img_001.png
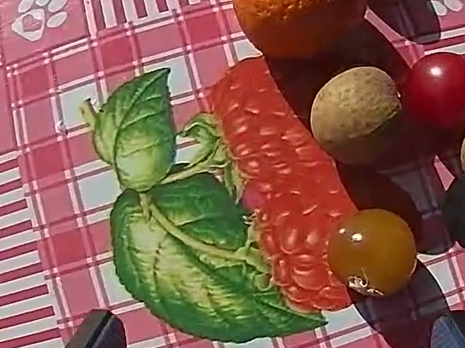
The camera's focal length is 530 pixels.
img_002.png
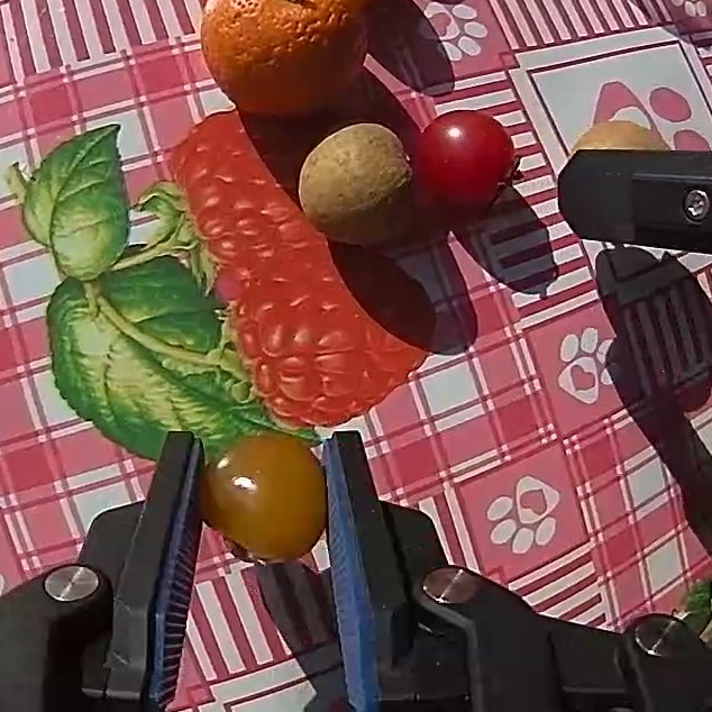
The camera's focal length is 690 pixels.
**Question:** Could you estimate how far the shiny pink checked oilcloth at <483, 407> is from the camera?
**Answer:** 6.1 inches

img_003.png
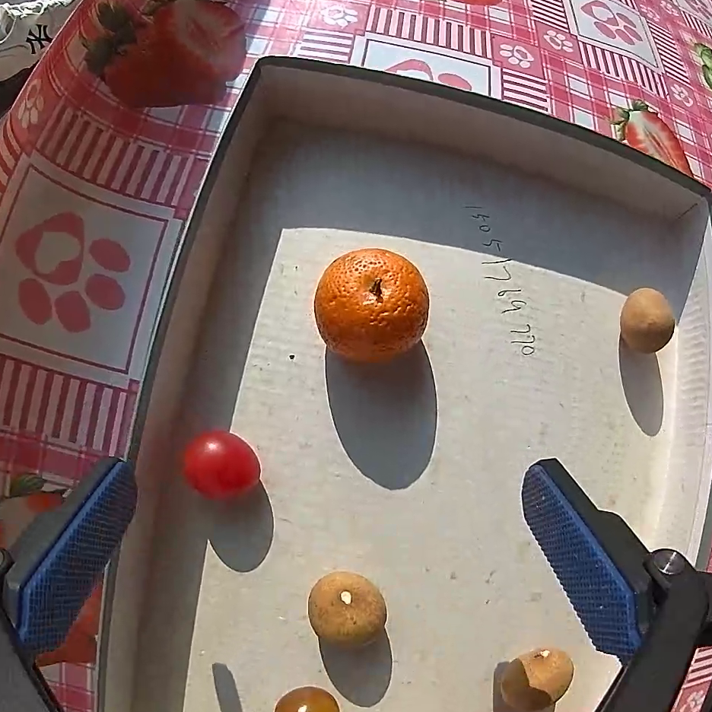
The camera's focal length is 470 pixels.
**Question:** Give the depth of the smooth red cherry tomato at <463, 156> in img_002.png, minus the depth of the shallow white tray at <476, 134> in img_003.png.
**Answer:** -1.1 inches

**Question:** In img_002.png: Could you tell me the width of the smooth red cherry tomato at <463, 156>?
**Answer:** 0.9 inches

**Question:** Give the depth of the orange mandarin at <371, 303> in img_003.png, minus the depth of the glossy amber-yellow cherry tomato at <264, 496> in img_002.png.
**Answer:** 1.1 inches

